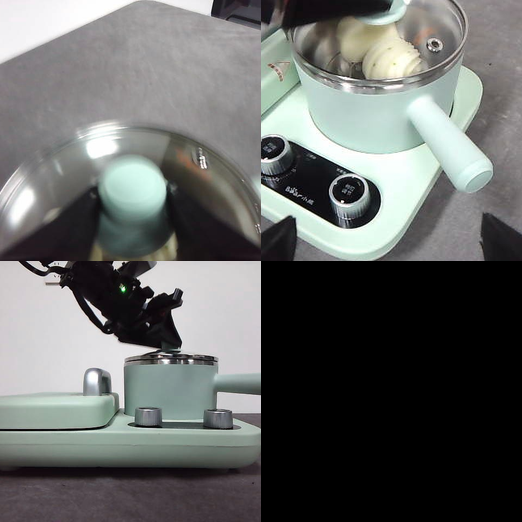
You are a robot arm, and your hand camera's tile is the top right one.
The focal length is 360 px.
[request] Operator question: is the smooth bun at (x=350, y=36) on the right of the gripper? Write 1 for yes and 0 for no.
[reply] 0
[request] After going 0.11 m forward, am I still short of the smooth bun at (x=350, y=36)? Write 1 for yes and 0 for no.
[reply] 1
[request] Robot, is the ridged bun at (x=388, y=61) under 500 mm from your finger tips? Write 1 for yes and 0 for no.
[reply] 1
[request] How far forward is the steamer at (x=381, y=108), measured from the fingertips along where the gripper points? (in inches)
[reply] In the pointing direction, the distance still to close between the jaws and the steamer at (x=381, y=108) is 7.1 in.
